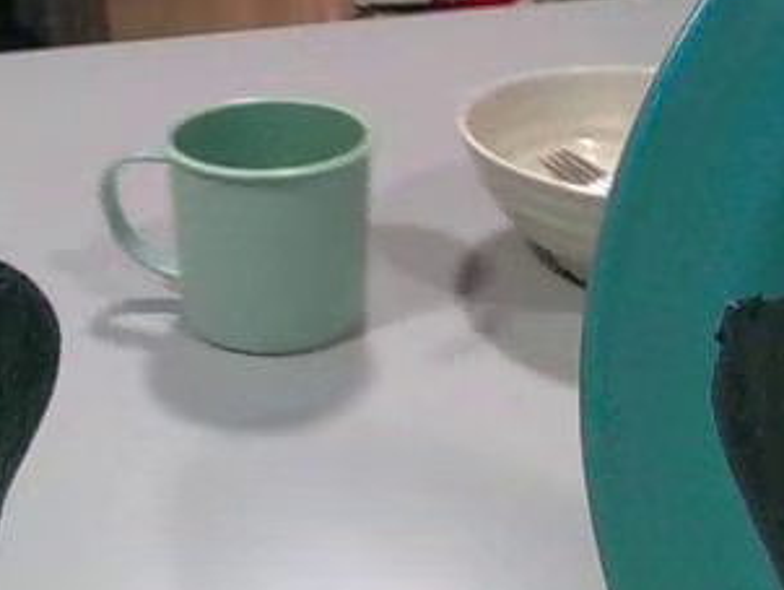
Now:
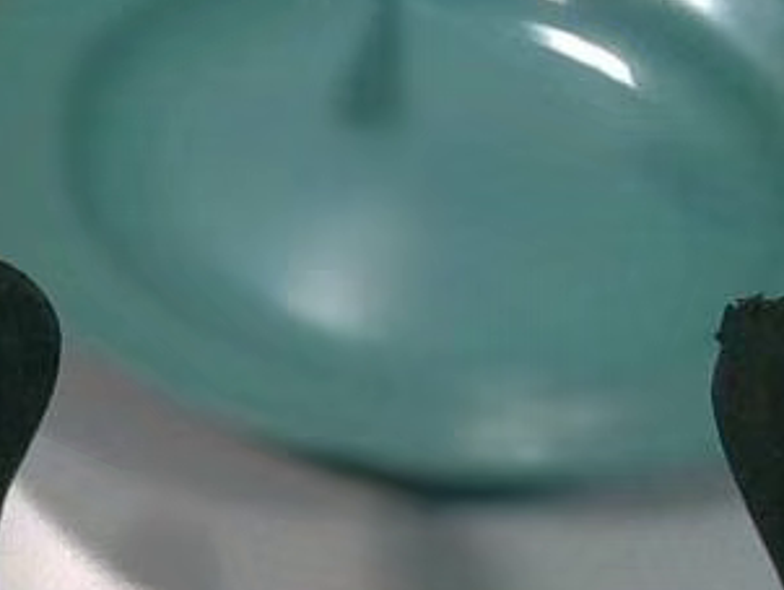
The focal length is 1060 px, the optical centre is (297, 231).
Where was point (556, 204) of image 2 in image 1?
hidden
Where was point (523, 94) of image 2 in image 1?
hidden
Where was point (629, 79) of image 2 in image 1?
out of view
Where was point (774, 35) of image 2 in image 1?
out of view
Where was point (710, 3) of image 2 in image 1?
out of view
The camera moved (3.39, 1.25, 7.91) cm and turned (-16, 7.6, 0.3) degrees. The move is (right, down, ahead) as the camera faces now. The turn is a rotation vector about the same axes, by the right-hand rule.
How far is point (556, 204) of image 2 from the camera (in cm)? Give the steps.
In image 1: hidden, so can't triangulate
Depth ≈ 25.7 cm
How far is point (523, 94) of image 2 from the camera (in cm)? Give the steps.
In image 1: hidden, so can't triangulate
Depth ≈ 28.9 cm
